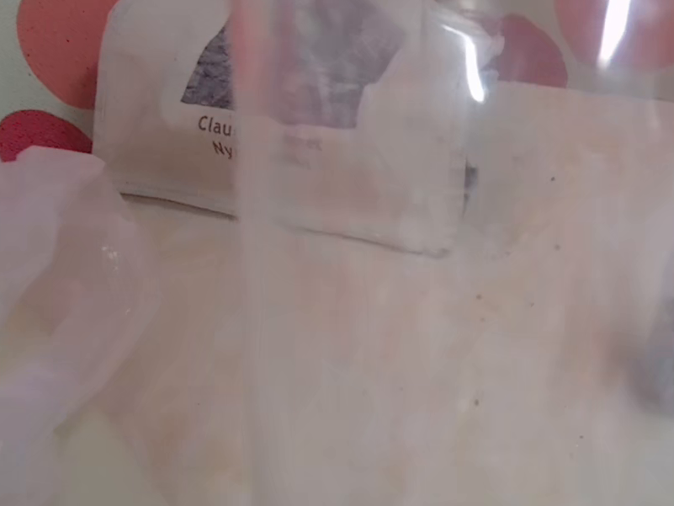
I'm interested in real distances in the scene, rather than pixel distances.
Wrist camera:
The estimated distance from the point at (114, 341) to the point at (57, 109) is 55 cm.
The point at (57, 109) is at a depth of 70 cm.
The point at (25, 398) appears at a camera distance of 17 cm.
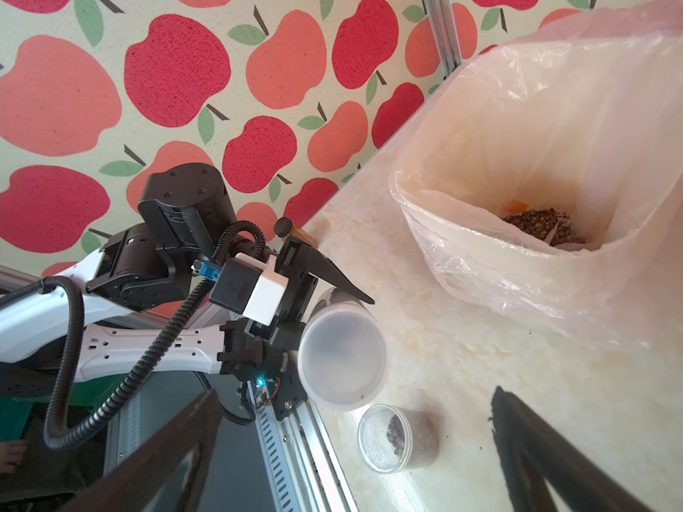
The estimated distance from the point at (36, 382) to the point at (438, 19) is 93 cm.
The point at (52, 157) is at a depth of 52 cm.
The point at (438, 19) appears at a camera distance of 65 cm.
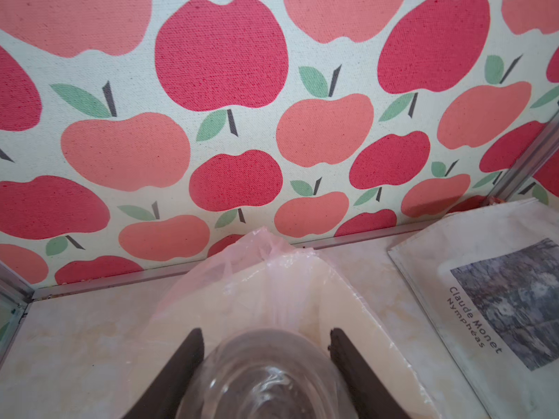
The estimated distance from the point at (419, 216) to the point at (265, 250) is 59 cm.
The point at (265, 250) is at a depth of 26 cm.
The point at (233, 150) appears at a camera distance of 42 cm.
